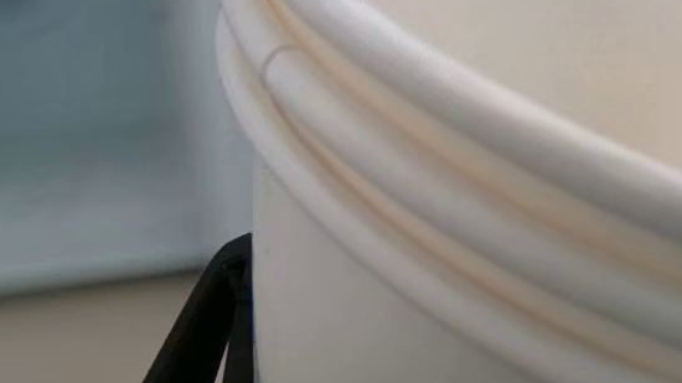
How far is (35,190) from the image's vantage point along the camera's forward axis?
54.8 centimetres

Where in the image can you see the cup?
(526,365)

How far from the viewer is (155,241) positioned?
20.35 inches

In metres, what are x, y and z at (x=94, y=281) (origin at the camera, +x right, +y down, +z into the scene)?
(-0.158, 0.059, 0.530)

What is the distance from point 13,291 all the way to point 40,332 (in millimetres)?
55

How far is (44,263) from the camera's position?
50.8cm

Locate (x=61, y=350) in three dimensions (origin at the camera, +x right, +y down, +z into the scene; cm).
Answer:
(-15.9, 9.1, 46.3)

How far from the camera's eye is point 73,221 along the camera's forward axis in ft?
1.67

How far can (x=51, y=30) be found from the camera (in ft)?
2.21

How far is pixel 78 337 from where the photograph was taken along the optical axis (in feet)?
1.56

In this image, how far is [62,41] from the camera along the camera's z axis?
678 millimetres

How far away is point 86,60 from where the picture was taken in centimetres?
68.5
